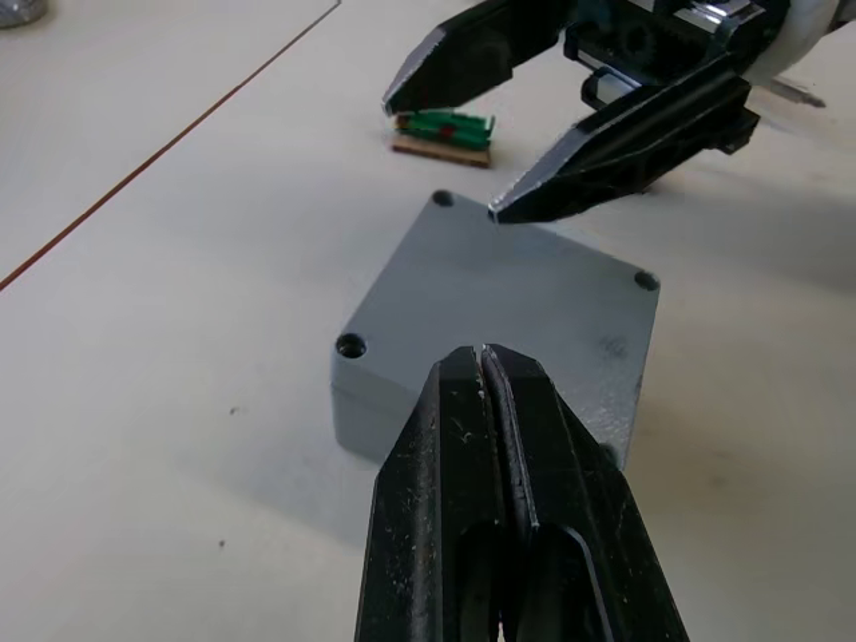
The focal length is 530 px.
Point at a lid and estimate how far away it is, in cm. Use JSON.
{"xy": [515, 286], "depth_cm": 14.8}
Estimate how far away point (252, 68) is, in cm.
28.0
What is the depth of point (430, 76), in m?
0.17
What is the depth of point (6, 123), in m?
0.23
